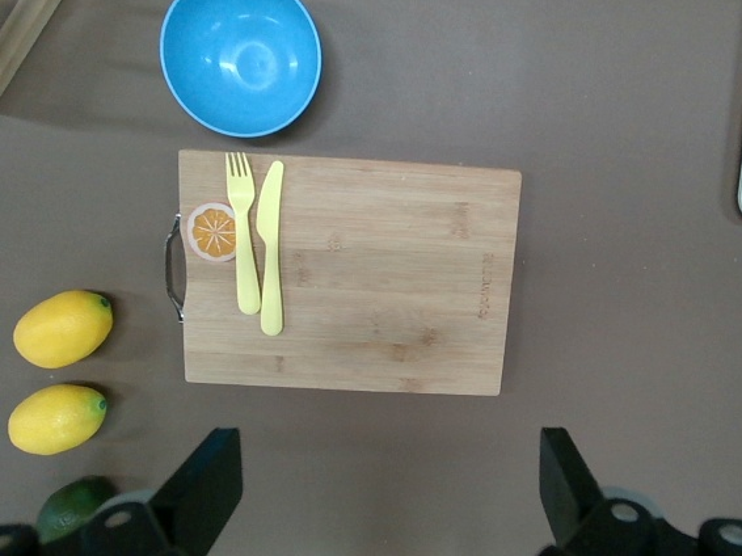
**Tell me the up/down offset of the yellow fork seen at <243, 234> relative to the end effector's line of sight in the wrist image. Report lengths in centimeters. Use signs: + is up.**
4.6

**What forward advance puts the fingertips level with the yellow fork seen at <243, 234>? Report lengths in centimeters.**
32.9

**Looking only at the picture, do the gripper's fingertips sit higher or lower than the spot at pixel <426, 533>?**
higher

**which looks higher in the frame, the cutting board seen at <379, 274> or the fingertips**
the cutting board seen at <379, 274>

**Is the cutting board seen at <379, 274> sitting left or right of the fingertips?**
left

